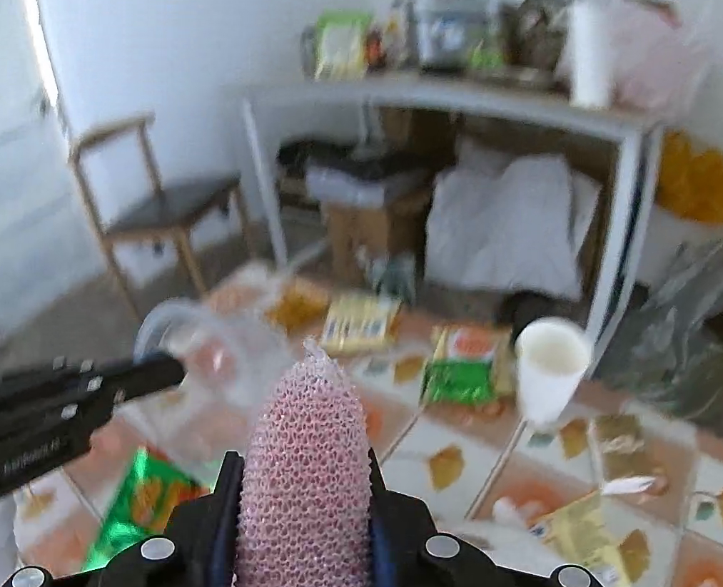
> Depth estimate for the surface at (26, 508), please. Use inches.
12.4
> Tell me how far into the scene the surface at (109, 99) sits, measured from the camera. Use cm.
141.0
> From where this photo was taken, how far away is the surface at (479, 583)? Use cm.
6.3
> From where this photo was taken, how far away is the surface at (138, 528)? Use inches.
11.5
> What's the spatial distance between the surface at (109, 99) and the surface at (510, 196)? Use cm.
151.1
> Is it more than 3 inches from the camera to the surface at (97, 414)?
Yes
